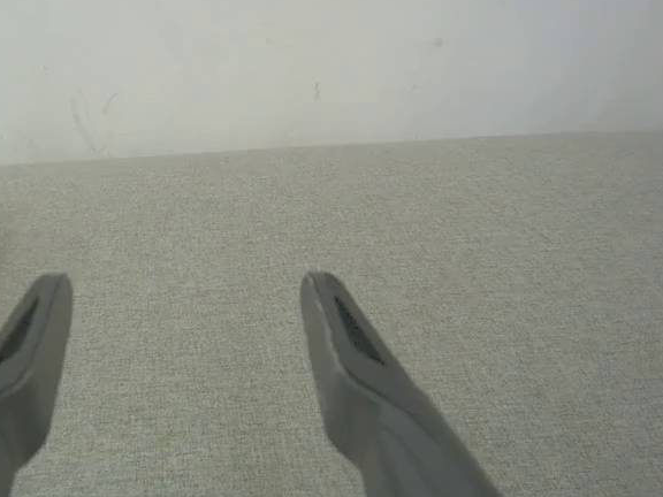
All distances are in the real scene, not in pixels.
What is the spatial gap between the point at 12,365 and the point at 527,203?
1.289 ft

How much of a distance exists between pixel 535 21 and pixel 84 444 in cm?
61.1

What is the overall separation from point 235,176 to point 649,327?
27.2 cm

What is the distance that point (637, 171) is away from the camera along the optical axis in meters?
0.48

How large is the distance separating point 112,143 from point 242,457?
47.6 cm

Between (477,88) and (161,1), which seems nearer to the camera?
(161,1)

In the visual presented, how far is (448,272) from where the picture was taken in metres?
0.34

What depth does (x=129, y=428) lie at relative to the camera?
9.58 inches

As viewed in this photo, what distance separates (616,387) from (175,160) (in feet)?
1.10

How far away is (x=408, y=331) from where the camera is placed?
0.999 ft

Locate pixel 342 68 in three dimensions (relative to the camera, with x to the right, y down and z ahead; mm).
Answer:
(12, -195, 625)

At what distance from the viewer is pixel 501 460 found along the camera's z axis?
0.844 feet

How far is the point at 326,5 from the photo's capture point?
57.7cm

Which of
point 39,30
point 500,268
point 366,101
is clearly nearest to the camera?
point 500,268

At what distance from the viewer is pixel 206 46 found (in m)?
0.57

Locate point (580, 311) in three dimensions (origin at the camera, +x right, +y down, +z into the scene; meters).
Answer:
(0.127, 0.032, 0.331)

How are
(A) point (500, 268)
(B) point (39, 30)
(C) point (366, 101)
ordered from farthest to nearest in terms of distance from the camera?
(C) point (366, 101) → (B) point (39, 30) → (A) point (500, 268)

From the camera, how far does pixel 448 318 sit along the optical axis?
1.032 ft

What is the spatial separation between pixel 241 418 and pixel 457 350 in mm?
111

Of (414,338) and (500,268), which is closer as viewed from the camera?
(414,338)

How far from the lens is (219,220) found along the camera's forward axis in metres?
0.38

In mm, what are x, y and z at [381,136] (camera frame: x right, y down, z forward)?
(57, -131, 689)

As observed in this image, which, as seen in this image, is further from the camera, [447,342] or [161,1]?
[161,1]
